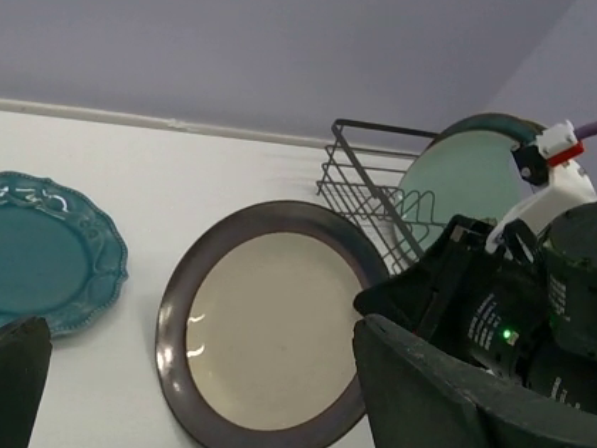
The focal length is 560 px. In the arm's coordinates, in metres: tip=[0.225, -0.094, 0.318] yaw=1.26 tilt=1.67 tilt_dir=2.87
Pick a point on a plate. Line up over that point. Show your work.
Plate: at (262, 329)
Going straight down, the gripper lands: below the image
Offset right in the image ≈ 0.129 m
Offset up in the image ≈ 0.203 m
Image right, in the arm's axes = (cos(yaw), sin(yaw)) = (cos(1.26), sin(1.26)) = (0.306, 0.952)
Image up, in the arm's axes = (-sin(yaw), cos(yaw)) = (-0.952, 0.306)
Move = offset right × image right + offset up × image up = 0.129 × (0.306, 0.952) + 0.203 × (-0.952, 0.306) = (-0.154, 0.185) m
New position = tip + move = (0.225, -0.094) + (-0.154, 0.185) = (0.071, 0.091) m
Length of the move = √((-0.154)² + 0.185²) = 0.241 m
Lined up already (within 0.02 m)? 0.241 ≥ 0.02, so no
